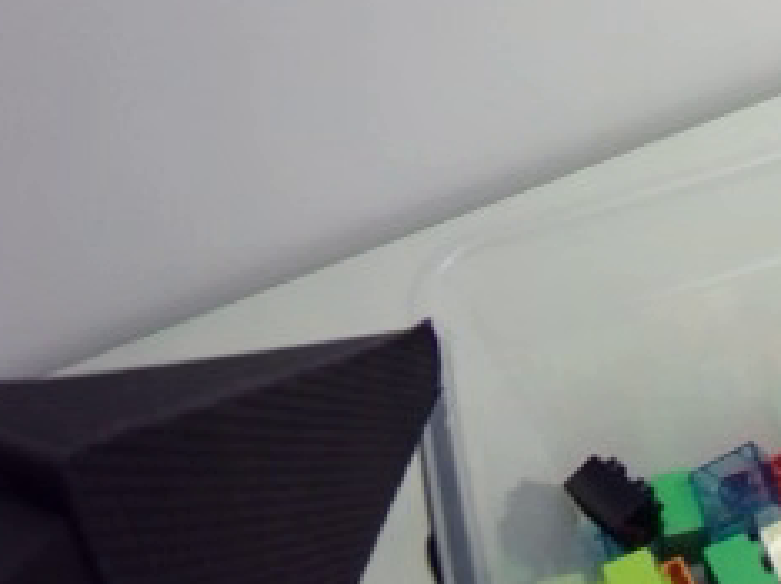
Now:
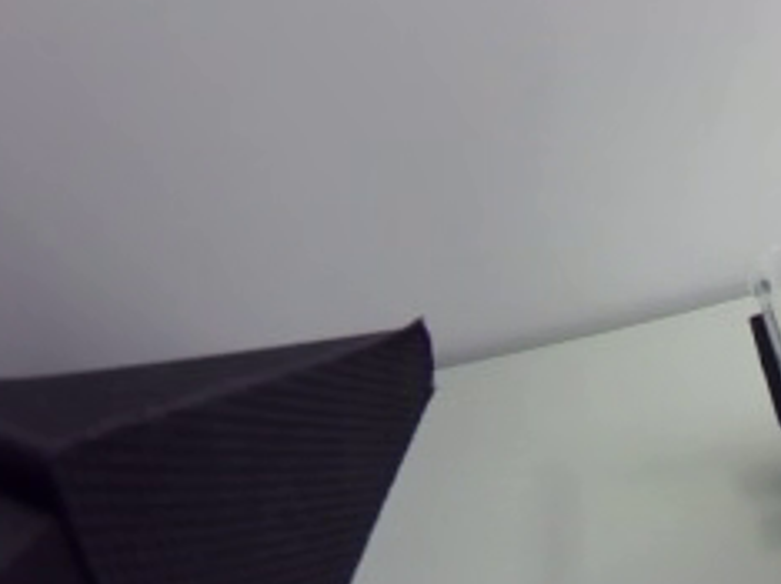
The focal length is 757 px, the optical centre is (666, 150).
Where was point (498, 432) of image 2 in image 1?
hidden
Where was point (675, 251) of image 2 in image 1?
[378, 153]
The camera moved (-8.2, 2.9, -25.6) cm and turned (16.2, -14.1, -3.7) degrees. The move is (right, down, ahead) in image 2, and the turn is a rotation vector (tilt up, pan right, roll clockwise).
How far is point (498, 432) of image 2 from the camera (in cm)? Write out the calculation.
Match in image 1: hidden, so can't triangulate
Estimated depth ≈ 60.9 cm
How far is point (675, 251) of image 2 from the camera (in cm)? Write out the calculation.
Match in image 1: (378, 153)
Lens distortion: too large to triangulate
Estimated depth ≈ 73.2 cm
